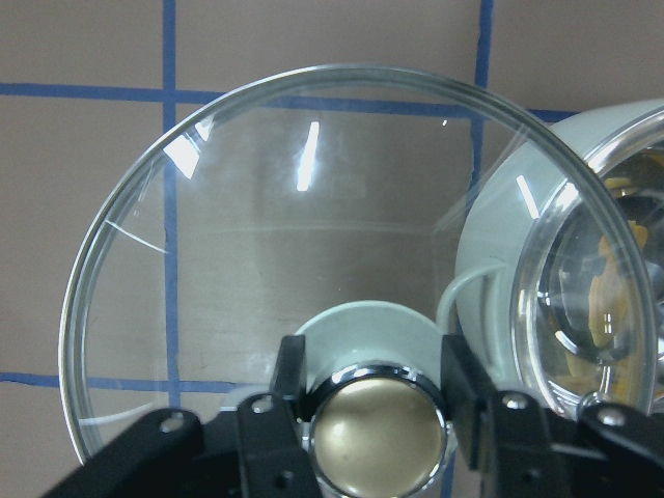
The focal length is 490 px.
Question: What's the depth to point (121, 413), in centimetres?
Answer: 41.3 centimetres

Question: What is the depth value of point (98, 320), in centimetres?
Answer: 40.0 centimetres

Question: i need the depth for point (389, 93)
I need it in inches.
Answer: 14.6 inches

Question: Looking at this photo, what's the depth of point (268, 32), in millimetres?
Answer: 364 millimetres

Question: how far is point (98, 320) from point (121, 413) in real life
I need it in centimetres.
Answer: 8.4 centimetres

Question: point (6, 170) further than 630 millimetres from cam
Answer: no

